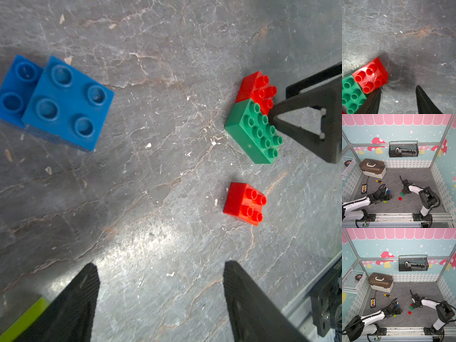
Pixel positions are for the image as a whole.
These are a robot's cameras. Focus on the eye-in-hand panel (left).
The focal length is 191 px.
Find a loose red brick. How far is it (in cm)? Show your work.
Position in the image: (243, 203)
Edges: (227, 198), (262, 207)
Span in the image = √((262 - 227)² + (207 - 198)²) = 36 px
Actual span ≈ 3.7 cm
Depth = focal length · actual span / span in the image = 191 · 3.7 / 36 = 19.6 cm
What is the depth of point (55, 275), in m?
0.120
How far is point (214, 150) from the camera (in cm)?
18.9
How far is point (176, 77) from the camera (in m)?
0.167
